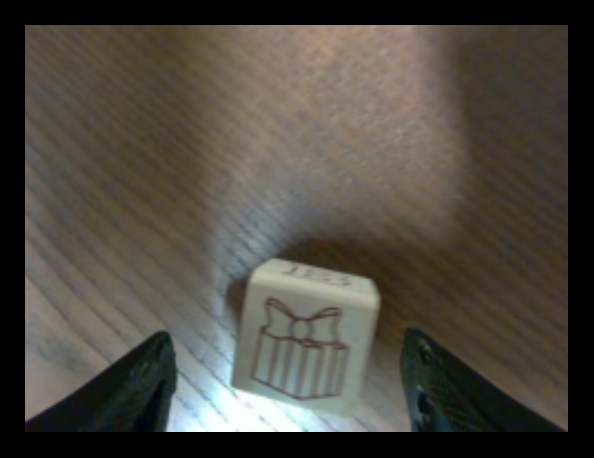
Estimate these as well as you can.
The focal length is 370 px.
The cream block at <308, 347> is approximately 3.2 centimeters in width.
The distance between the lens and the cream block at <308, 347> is 8.8 centimeters.
